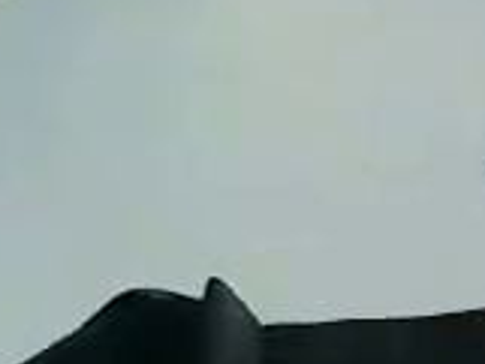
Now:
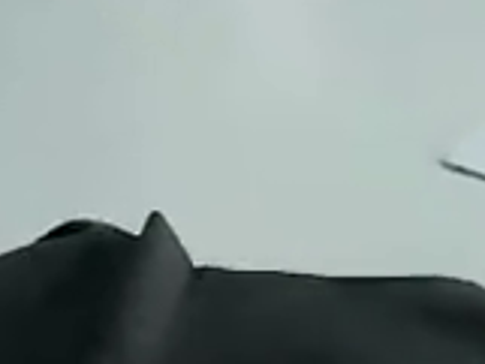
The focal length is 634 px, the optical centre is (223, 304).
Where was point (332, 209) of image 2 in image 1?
[391, 239]
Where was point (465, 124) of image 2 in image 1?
out of view
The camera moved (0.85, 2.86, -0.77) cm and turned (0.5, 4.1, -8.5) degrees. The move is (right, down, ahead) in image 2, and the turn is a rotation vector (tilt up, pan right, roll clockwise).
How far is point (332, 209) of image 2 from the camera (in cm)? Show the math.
In image 1: (391, 239)
Lens distortion: too large to triangulate
Depth ≈ 29.8 cm
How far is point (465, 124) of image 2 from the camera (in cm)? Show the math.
In image 1: out of view, so can't triangulate
Depth ≈ 35.0 cm
